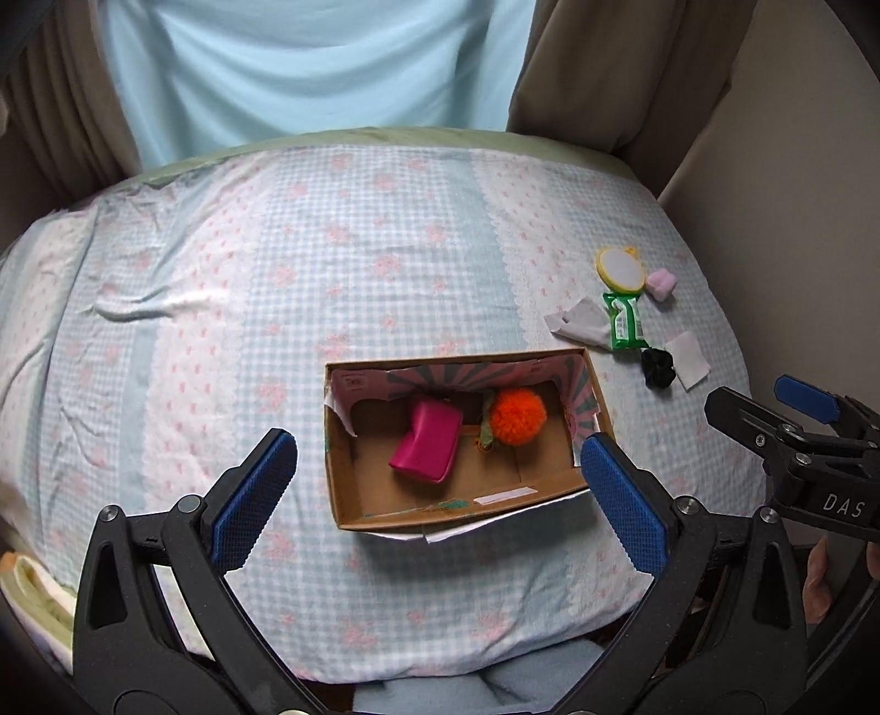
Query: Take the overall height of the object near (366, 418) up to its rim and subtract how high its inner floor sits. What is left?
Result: 3.9 inches
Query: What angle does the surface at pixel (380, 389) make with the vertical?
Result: 9 degrees
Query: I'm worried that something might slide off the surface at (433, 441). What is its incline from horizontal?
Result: 17 degrees
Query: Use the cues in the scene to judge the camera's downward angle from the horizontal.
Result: 67 degrees
